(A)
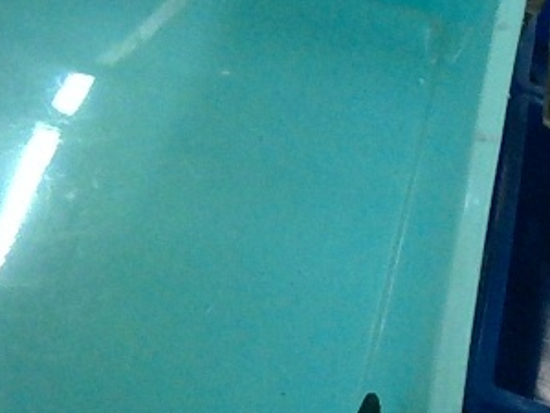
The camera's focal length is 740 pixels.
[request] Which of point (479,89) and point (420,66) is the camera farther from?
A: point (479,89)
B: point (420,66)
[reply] B
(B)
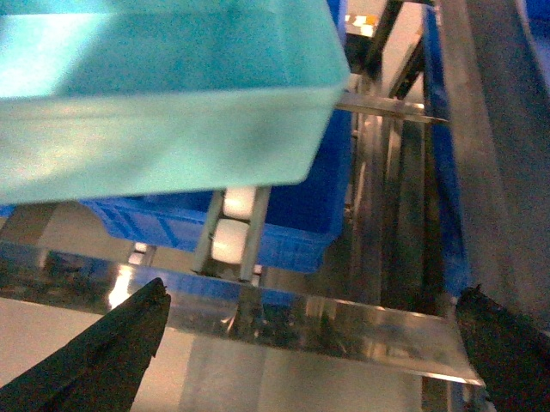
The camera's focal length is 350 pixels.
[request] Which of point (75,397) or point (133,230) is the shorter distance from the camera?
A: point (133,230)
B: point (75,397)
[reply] B
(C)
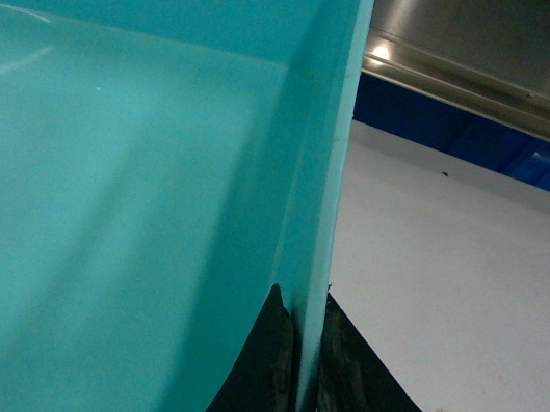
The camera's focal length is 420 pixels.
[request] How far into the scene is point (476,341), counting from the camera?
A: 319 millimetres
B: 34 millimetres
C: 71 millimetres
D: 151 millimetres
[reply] A
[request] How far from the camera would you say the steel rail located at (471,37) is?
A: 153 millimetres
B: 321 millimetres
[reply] B
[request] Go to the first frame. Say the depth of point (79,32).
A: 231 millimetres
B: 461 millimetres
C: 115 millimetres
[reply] A
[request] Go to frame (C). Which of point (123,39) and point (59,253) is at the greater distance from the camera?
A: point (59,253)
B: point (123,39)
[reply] B
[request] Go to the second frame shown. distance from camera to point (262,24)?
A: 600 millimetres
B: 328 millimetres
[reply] B
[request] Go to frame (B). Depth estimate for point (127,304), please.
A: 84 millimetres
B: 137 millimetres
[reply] A
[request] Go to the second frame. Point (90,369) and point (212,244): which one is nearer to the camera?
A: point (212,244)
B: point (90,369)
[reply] B
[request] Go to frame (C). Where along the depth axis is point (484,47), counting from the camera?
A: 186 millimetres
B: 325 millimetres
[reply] B
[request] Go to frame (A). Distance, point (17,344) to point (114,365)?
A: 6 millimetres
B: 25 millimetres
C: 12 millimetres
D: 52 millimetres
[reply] B
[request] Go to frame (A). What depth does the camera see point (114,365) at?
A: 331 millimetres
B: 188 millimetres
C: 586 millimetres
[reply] B
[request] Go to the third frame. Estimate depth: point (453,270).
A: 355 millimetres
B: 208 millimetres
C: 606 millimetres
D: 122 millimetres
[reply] A
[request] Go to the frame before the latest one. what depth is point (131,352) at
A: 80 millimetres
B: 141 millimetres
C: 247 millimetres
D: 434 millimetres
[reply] A
